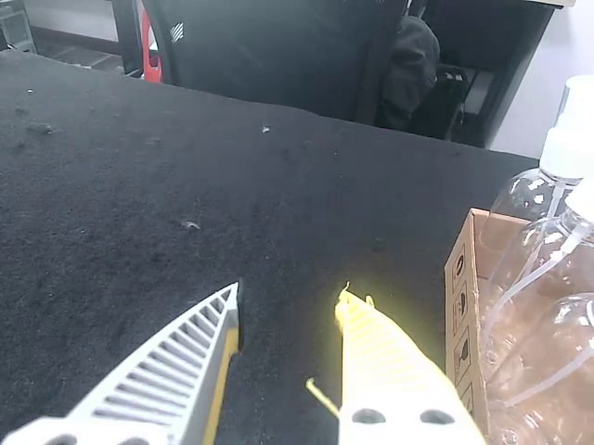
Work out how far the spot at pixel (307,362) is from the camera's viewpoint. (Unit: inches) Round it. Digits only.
9
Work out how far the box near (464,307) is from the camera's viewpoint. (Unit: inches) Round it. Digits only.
9
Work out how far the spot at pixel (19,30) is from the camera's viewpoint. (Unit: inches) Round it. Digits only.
66
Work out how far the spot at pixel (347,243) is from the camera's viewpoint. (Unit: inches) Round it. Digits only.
12
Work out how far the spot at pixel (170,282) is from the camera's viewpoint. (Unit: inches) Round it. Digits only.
11
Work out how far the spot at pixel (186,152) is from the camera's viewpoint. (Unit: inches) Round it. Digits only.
15
